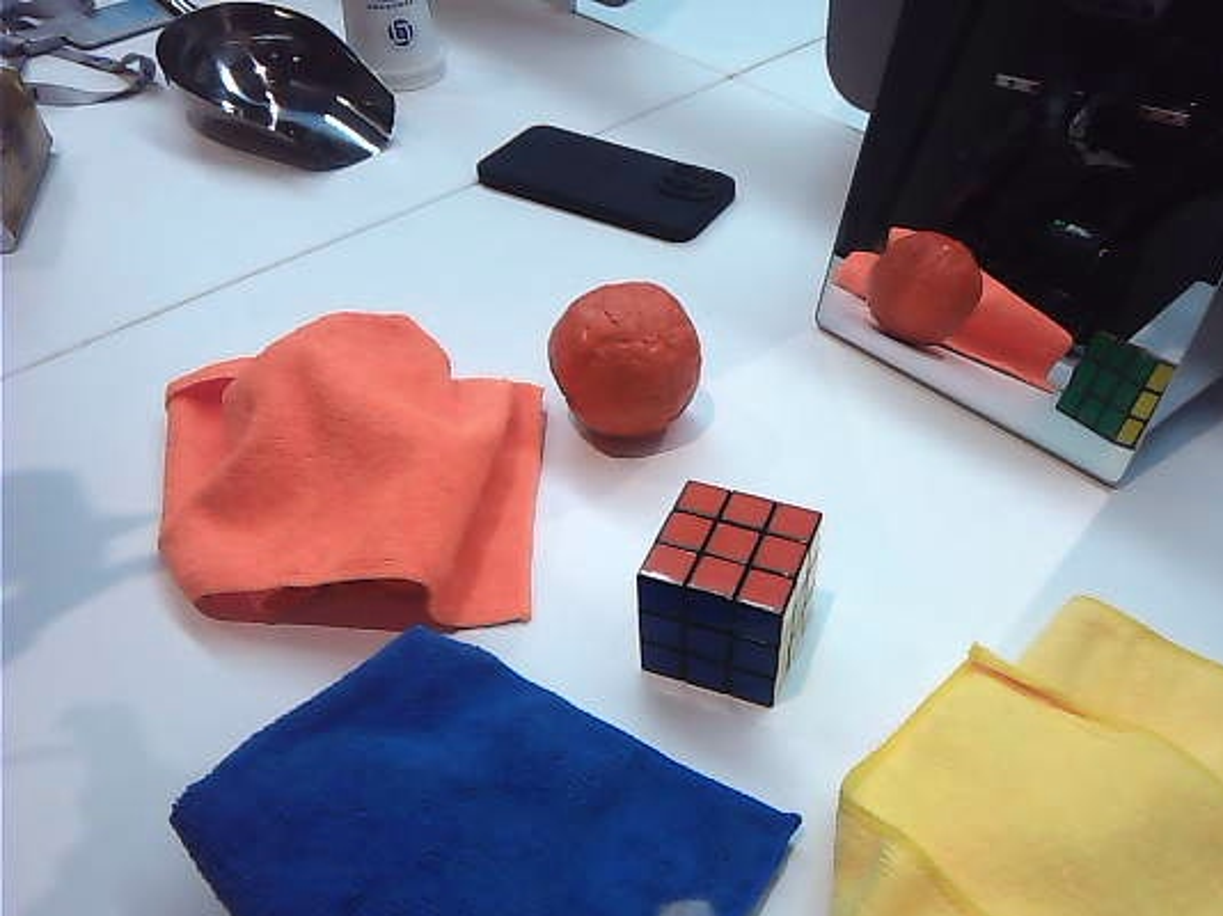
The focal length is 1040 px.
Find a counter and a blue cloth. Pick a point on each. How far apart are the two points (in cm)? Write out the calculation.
Counter: pixel (963, 527), depth ≈ 48.8 cm
Blue cloth: pixel (459, 848), depth ≈ 33.7 cm
Difference across the image ≈ 22.1 cm
Depth difference = 48.8 - 33.7 = 15.1 cm
Distance = sqrt(difference across the image^2 + depth difference^2) = sqrt(22.1^2 + 15.1^2) = 26.8 cm
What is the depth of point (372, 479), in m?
0.43
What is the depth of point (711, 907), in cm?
34.3
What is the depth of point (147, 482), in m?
0.49
